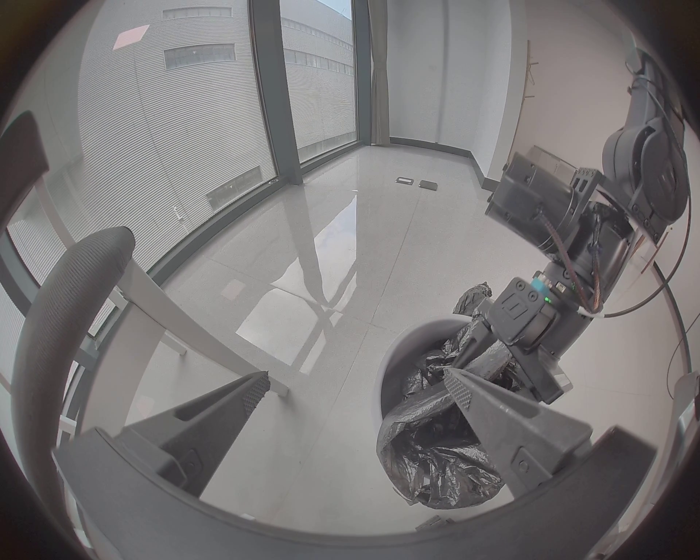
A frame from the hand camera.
need distance point (x=496, y=317) to point (x=253, y=287)
In centimeters, please.
67.2

Kindly provide the distance between point (x=274, y=124) and point (x=281, y=390). In centimeters, please.
135.9

How much more distant than point (x=281, y=390) is point (x=274, y=124), in centimeters?
53.8

I need to know which is nearer the camera, point (x=259, y=160) or point (x=496, y=317).
point (x=496, y=317)

Is it point (x=434, y=409) or point (x=290, y=270) that's closer to the camera?
point (x=434, y=409)

